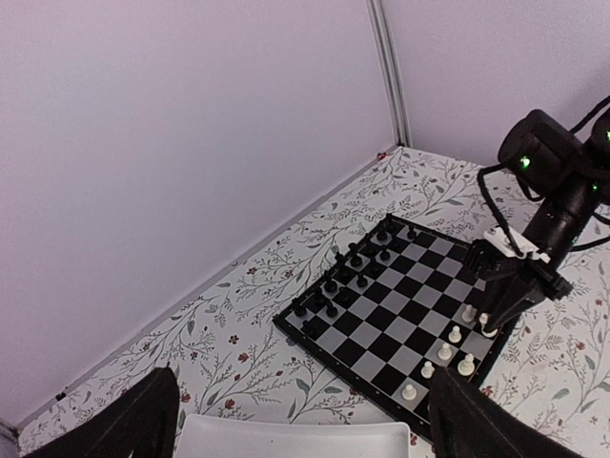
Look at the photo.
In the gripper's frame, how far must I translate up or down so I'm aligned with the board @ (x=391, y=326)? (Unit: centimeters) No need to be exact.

down: 20 centimeters

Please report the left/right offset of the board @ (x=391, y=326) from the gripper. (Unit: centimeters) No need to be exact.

right: 11 centimeters

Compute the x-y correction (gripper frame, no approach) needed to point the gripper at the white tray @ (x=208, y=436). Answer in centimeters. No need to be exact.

left: 12 centimeters, then down: 31 centimeters

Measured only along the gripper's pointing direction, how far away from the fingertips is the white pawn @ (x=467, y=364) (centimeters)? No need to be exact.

~15 centimeters

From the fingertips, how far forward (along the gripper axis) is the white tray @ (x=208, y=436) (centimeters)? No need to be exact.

~13 centimeters

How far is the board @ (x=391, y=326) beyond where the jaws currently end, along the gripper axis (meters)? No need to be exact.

~0.24 meters

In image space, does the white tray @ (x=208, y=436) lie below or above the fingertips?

below

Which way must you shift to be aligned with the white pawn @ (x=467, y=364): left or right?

right

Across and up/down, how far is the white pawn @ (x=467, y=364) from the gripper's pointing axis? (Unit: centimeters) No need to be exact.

right: 18 centimeters, then down: 19 centimeters

